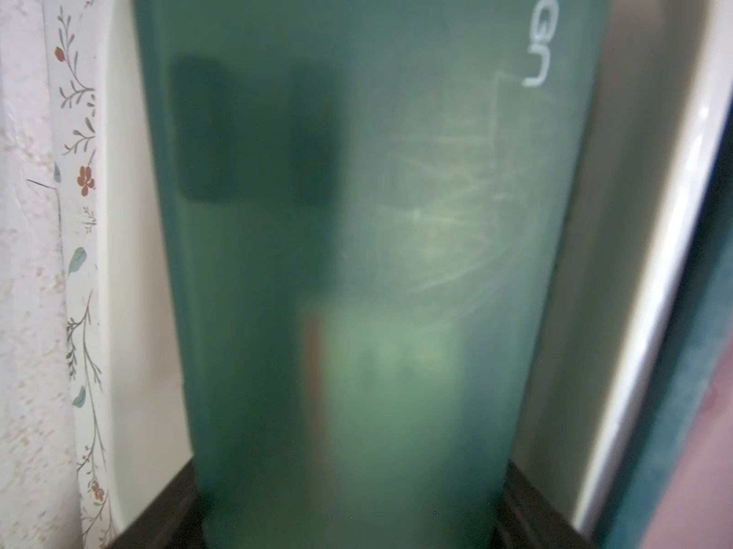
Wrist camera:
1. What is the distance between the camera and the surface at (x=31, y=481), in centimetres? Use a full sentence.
Looking through the camera, the surface at (x=31, y=481) is about 25.2 cm away.
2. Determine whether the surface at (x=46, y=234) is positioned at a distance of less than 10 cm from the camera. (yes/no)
No
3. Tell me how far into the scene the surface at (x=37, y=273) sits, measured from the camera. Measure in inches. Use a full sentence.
From the viewpoint of this photo, the surface at (x=37, y=273) is 9.2 in away.
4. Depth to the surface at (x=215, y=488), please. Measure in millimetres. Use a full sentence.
Along the camera's viewing axis, the surface at (x=215, y=488) is 69 mm out.
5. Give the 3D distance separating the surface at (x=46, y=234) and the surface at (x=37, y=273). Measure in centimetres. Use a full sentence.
The surface at (x=37, y=273) lies at a distance from the surface at (x=46, y=234) of about 3.0 cm.
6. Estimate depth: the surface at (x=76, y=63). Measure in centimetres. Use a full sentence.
The camera is separated from the surface at (x=76, y=63) by 18.0 cm.
